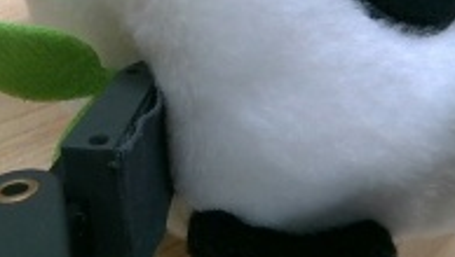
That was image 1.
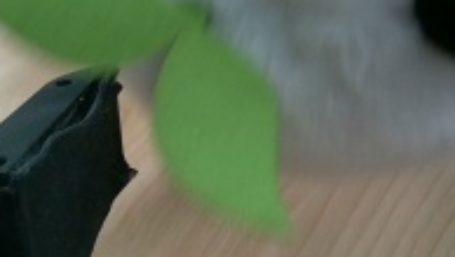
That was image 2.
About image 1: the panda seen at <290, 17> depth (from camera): 8.3 cm
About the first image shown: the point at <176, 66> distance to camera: 8.9 cm
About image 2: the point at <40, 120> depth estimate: 7.8 cm
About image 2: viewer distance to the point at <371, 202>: 22.1 cm
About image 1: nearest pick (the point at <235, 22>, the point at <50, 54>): the point at <235, 22>
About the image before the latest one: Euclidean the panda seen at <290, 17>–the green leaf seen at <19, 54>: 6.2 cm
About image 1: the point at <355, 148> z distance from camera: 8.9 cm
